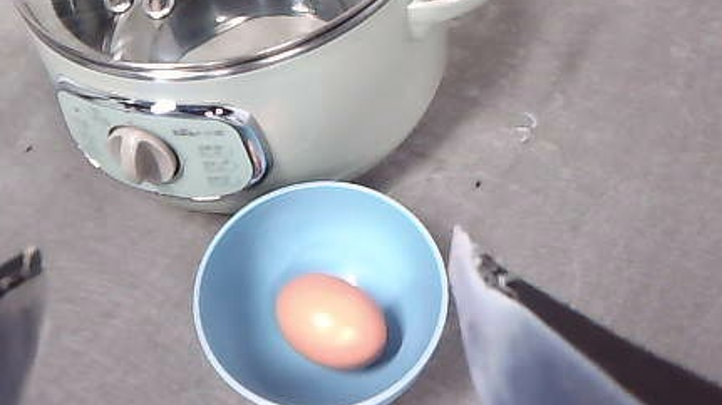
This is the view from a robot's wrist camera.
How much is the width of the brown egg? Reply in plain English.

I'd say 5.6 centimetres.

